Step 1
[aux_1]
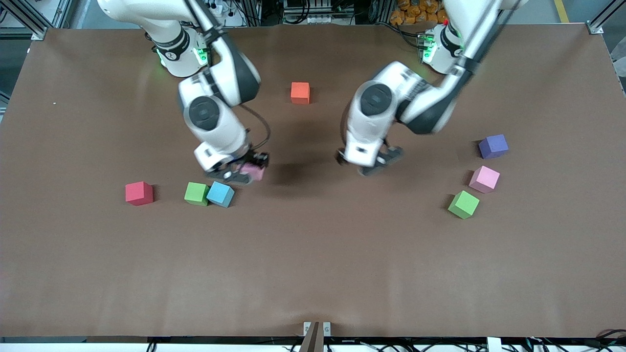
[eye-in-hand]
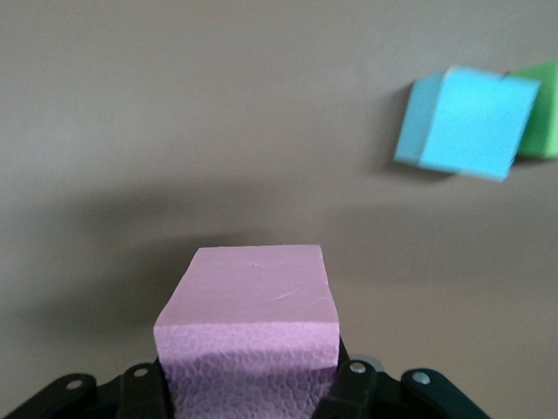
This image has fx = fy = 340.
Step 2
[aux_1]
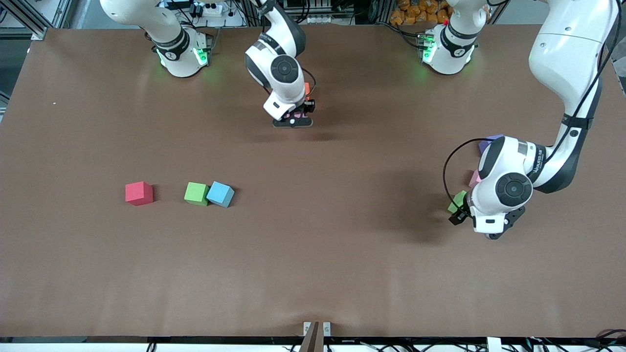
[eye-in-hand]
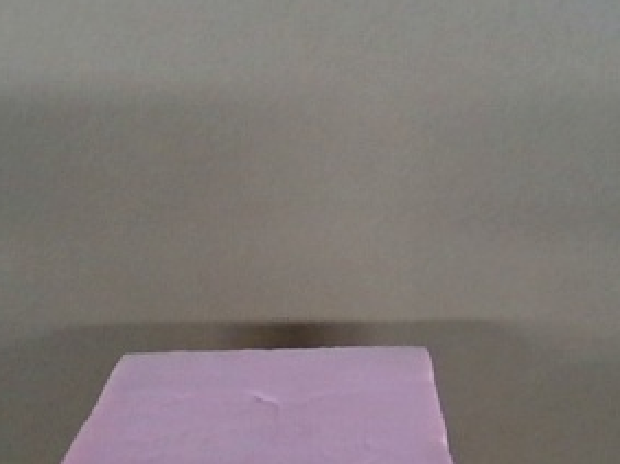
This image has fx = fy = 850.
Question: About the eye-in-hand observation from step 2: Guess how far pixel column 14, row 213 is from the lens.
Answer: 190 millimetres

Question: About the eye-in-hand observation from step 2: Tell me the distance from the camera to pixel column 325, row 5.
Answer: 175 millimetres

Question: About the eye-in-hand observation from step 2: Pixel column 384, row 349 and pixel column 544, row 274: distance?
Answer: 48 millimetres

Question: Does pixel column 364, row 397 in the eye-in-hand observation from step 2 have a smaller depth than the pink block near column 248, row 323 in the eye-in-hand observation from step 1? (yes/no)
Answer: no

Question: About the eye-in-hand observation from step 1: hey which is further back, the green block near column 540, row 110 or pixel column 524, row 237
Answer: pixel column 524, row 237

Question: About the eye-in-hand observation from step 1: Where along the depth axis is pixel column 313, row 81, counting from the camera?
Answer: 267 millimetres

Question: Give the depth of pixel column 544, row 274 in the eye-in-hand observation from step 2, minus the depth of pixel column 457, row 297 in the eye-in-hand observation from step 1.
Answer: -109 millimetres

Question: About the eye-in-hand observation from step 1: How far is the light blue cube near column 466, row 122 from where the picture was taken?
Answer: 213 millimetres

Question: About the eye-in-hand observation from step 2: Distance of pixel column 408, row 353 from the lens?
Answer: 165 millimetres

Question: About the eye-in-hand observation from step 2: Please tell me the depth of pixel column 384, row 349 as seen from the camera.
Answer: 167 millimetres

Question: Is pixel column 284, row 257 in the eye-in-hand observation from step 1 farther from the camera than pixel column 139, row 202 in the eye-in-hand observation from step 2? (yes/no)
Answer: no

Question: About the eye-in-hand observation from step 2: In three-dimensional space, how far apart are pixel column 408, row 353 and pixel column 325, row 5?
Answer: 73 millimetres

